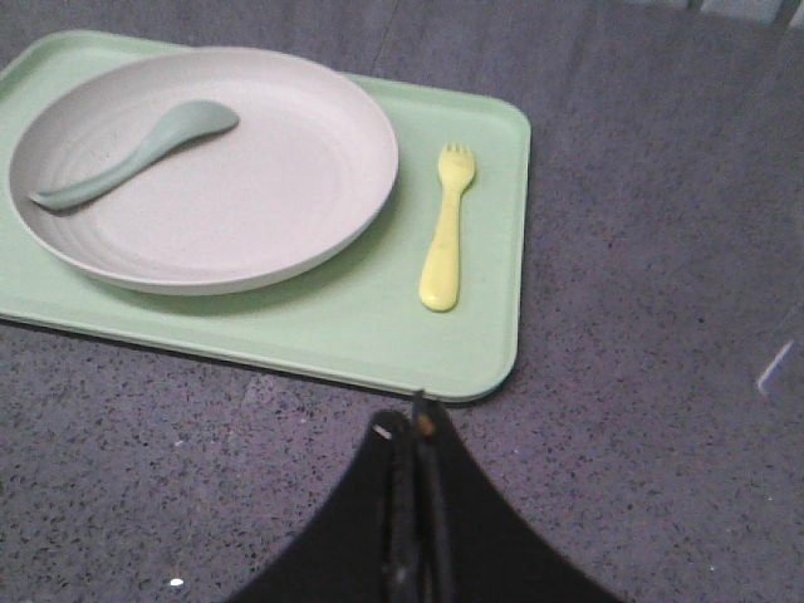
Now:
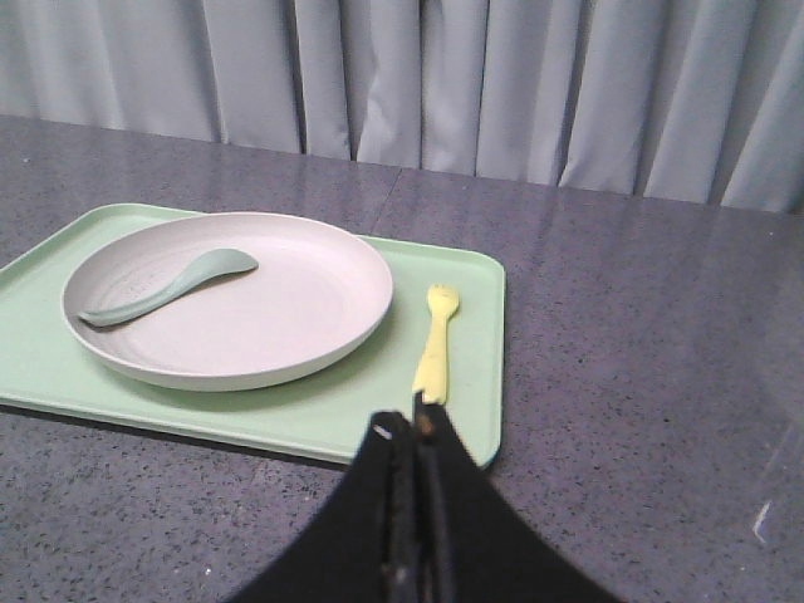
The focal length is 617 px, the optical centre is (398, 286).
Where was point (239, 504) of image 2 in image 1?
[229, 428]
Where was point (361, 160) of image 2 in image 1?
out of view
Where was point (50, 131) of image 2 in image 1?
out of view
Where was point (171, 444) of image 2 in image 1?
[151, 355]
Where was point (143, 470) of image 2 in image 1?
[122, 388]
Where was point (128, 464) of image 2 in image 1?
[105, 380]
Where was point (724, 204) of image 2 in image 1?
[793, 24]
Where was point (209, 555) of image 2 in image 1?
[198, 489]
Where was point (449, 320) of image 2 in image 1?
[462, 195]
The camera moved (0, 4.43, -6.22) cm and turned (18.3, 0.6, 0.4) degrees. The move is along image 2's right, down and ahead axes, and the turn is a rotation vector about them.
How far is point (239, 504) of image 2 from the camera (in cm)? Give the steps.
Same point in image 1: (229, 428)
Lens distortion: small
Corrected for the turn = (229, 428) rotated by (-18.3, -0.6, -0.4) degrees = (200, 663)
Shift in y = 663 - 504 = 159 px
Pixels from centre = 663 - 286 = 377 px
Depth = (focal length * move down - pixels from centre * move ahead) / shift = (617 * 4.43 - 377 * (-6.22)) / 159 = (2733.31 - (-2344.94)) / 159 = 5078.25 / 159 = 31.9 cm
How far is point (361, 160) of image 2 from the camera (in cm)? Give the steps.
Same point in image 1: out of view, so can't triangulate
Depth by eye: about 80.2 cm
